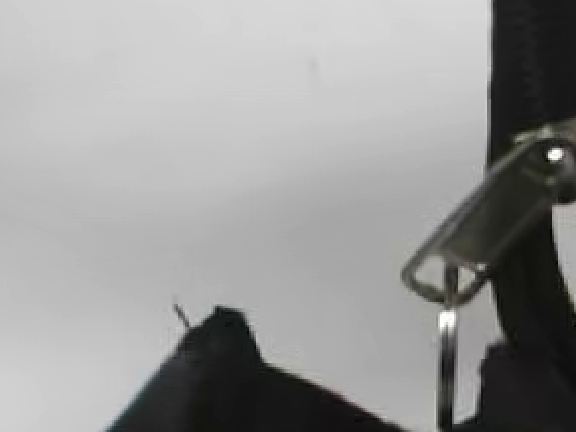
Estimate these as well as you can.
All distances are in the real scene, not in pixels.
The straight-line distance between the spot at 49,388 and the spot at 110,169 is nine centimetres.
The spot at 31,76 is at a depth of forty-one centimetres.
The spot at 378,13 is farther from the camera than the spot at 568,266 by seven centimetres.
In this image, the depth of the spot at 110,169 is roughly thirty-eight centimetres.
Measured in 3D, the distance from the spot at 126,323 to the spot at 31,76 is twelve centimetres.
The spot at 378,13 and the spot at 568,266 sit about thirteen centimetres from each other.
